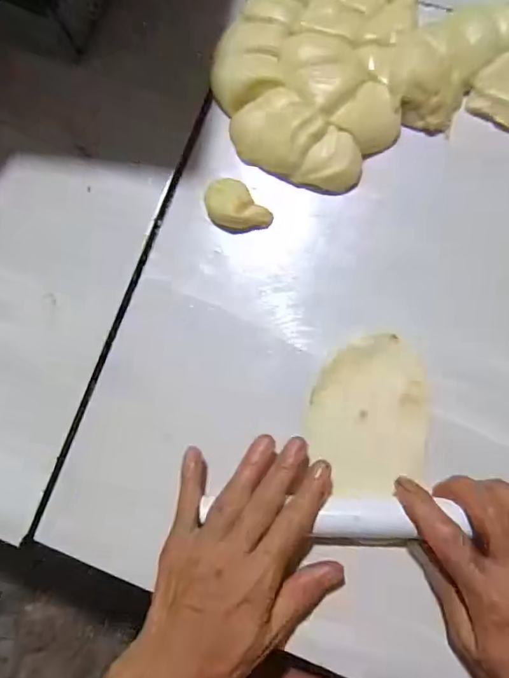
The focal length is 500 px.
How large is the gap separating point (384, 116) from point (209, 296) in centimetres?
20.0

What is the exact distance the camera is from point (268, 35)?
39.4 cm

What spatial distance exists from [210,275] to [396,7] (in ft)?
0.835

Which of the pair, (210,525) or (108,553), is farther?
(108,553)

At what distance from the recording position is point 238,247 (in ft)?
1.440

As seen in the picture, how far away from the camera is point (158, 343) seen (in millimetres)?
431

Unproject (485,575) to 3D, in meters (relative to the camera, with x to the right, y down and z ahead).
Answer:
(0.133, 0.136, 0.289)

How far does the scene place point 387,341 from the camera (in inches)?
14.13

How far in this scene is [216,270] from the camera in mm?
440

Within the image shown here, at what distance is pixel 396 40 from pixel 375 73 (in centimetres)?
3.3

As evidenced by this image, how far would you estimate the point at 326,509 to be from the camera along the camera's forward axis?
329mm

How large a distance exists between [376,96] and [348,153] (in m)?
0.048

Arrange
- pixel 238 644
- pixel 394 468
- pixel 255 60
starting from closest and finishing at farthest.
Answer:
1. pixel 238 644
2. pixel 394 468
3. pixel 255 60

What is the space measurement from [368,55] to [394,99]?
0.043 meters

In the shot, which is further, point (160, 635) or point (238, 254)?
point (238, 254)

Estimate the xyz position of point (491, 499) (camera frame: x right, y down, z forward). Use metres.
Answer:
(0.144, 0.098, 0.305)

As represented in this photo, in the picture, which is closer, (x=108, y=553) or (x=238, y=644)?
(x=238, y=644)

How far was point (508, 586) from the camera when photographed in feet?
0.942

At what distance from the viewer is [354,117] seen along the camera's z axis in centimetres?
37.5

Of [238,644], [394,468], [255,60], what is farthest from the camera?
[255,60]

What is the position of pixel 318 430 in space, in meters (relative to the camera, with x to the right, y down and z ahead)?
(0.046, 0.066, 0.360)

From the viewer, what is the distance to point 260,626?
0.303 metres

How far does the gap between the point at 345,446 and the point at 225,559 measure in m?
0.112
